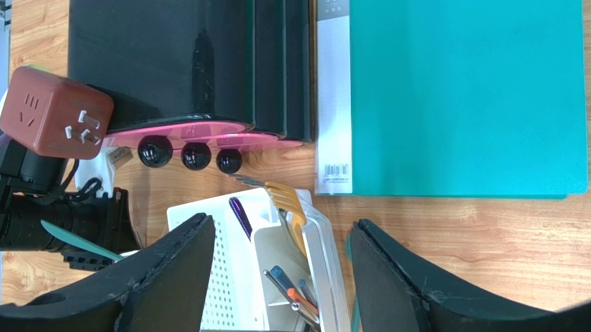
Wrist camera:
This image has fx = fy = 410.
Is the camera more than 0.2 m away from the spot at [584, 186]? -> yes
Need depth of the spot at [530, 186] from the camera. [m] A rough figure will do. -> 0.36
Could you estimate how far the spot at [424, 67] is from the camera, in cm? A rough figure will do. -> 40
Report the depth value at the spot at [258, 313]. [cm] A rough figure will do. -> 47
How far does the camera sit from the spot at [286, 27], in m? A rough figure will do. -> 0.42
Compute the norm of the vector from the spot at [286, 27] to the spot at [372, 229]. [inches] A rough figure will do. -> 13
